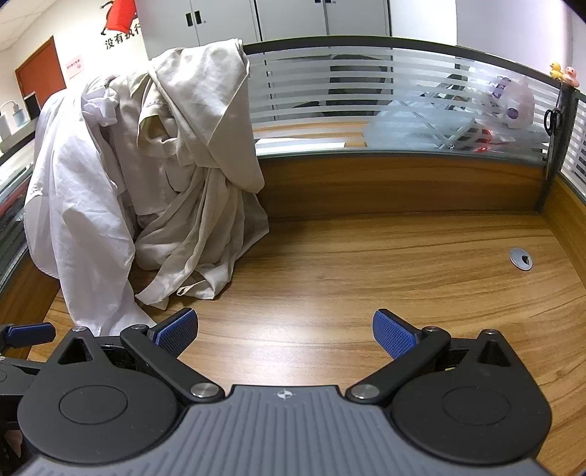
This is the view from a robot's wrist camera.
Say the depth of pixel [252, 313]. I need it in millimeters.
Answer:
approximately 413 mm
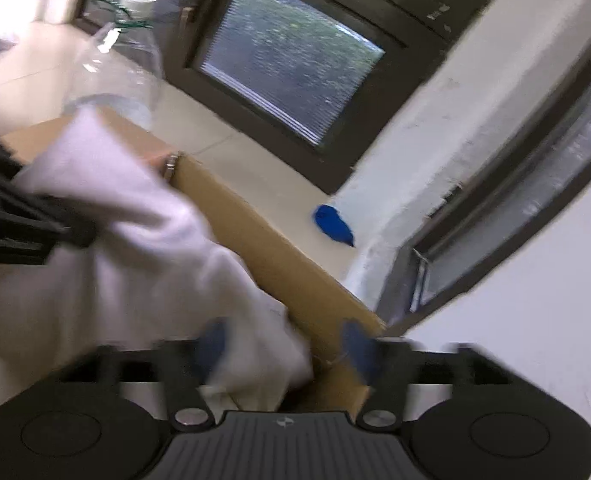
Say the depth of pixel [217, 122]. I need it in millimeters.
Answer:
approximately 947 mm
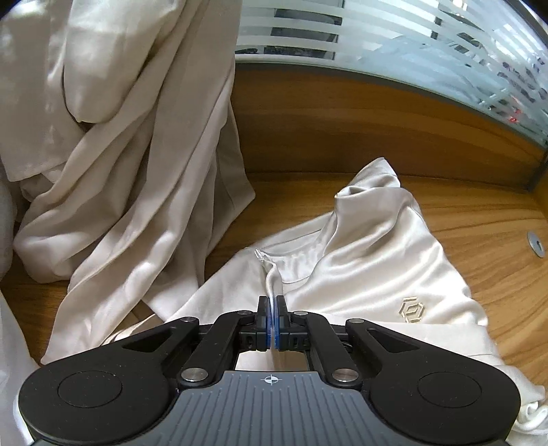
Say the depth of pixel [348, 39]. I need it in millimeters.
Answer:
approximately 196 mm
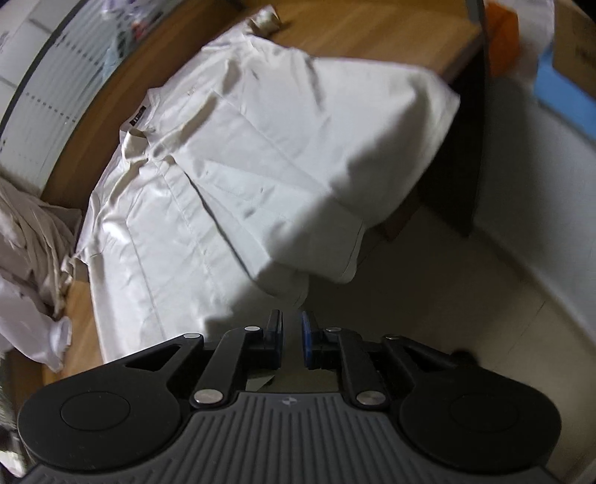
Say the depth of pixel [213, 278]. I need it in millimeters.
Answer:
approximately 258 mm
